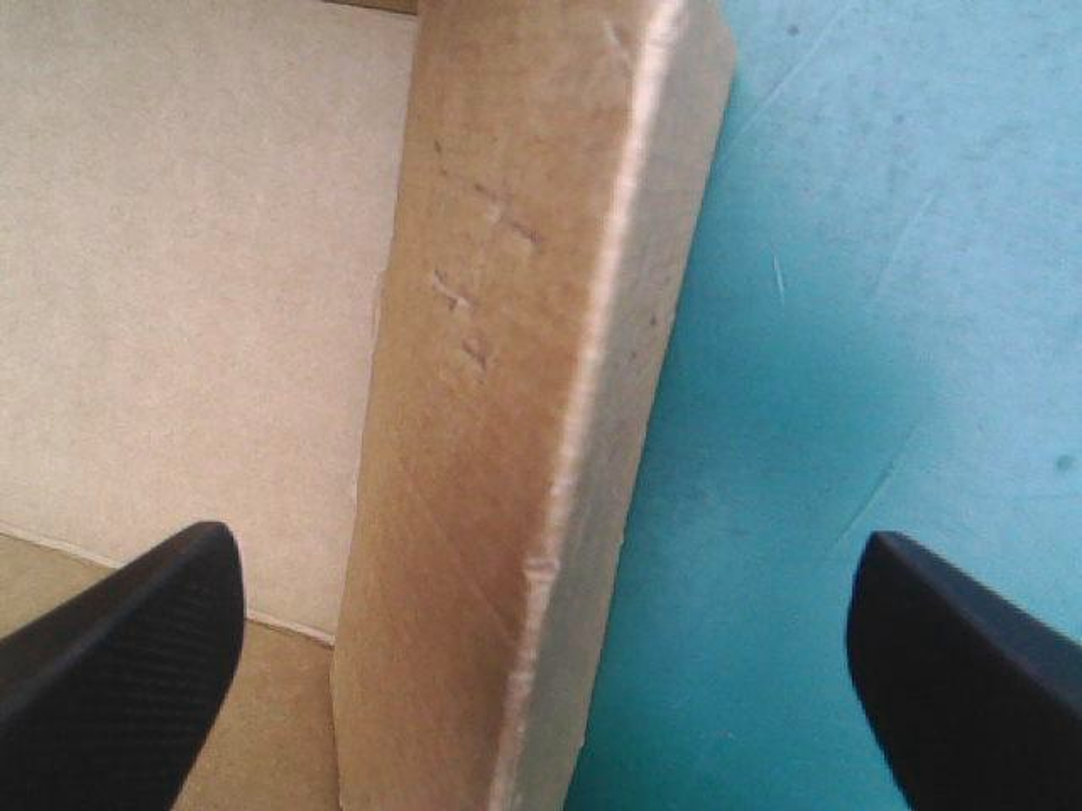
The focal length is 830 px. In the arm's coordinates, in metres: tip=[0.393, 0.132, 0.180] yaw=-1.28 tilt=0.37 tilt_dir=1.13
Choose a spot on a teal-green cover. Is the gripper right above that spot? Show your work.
Teal-green cover: pixel (873, 367)
Where the gripper would land: (547, 585)
Error right in the image: about 0.052 m
Error up in the image: about 0.025 m
Image right, in the arm's axes = (cos(yaw), sin(yaw)) = (cos(-1.28), sin(-1.28)) = (0.287, -0.958)
Image up, in the arm's axes = (-sin(yaw), cos(yaw)) = (0.958, 0.287)
Move = error right * image right + error up * image up = 0.052 * (0.287, -0.958) + 0.025 * (0.958, 0.287) = (0.039, -0.043) m
New position = tip + move = (0.393, 0.132) + (0.039, -0.043) = (0.432, 0.089) m
Length of the move = sqrt(0.039^2 + (-0.043)^2) = 0.058 m
Lined up (within 0.02 m)? 0.058 >= 0.02, so no
